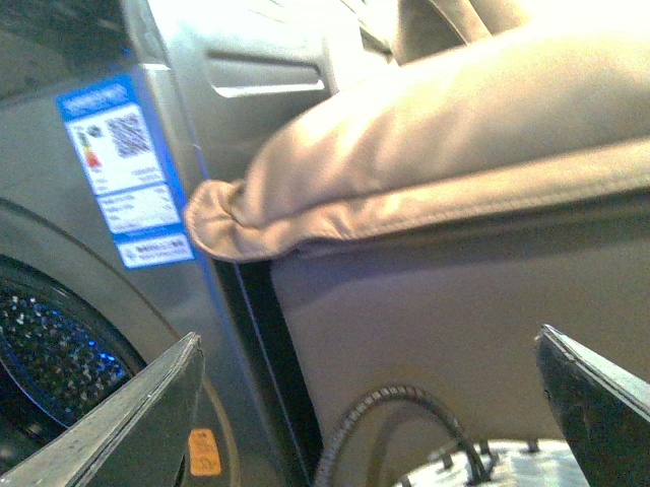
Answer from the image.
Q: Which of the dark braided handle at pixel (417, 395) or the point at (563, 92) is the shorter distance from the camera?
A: the point at (563, 92)
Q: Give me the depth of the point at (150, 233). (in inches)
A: 11.5 in
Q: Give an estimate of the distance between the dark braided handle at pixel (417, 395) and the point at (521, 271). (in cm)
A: 11.1 cm
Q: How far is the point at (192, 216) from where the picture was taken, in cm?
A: 26.5 cm
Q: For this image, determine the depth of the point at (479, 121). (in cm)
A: 23.4 cm
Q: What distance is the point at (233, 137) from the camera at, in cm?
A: 34.3 cm
